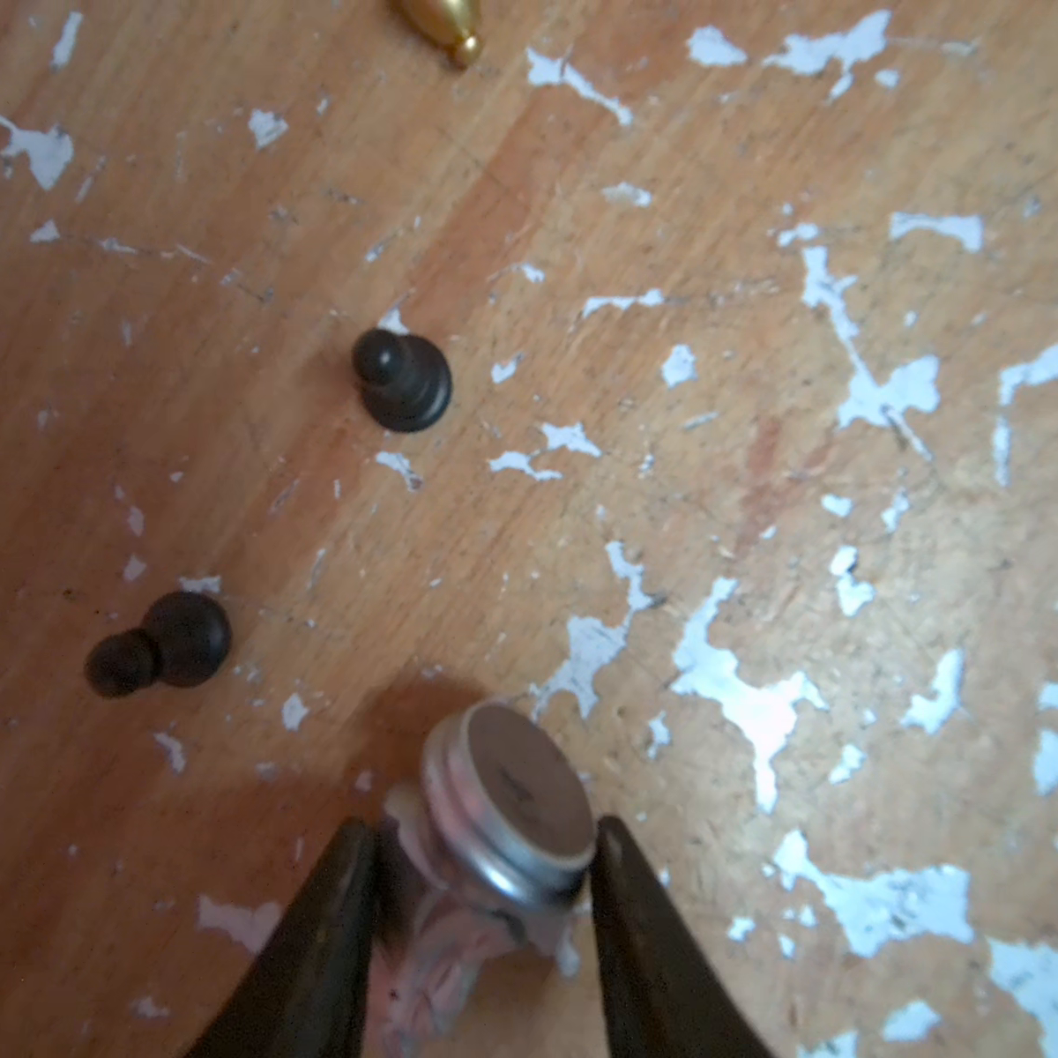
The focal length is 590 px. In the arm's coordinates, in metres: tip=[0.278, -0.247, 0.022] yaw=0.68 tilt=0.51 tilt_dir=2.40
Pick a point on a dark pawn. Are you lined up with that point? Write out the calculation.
Dark pawn: pixel (403, 372)
Going straight down, the gripper lands at: (481, 847)
Offset right in the image ≈ -0.009 m
Offset up in the image ≈ 0.069 m
Image right, in the arm's axes = (cos(yaw), sin(yaw)) = (cos(0.68), sin(0.68)) = (0.778, 0.629)
Image up, in the arm's axes = (-sin(yaw), cos(yaw)) = (-0.629, 0.778)
Move = offset right · image right + offset up · image up = -0.009 · (0.778, 0.629) + 0.069 · (-0.629, 0.778) = (-0.050, 0.048) m
New position = tip + move = (0.278, -0.247) + (-0.050, 0.048) = (0.228, -0.199) m
Distance to move = √((-0.050)² + 0.048²) = 0.069 m
Lined up (within 0.02 m)? 0.069 ≥ 0.02, so no
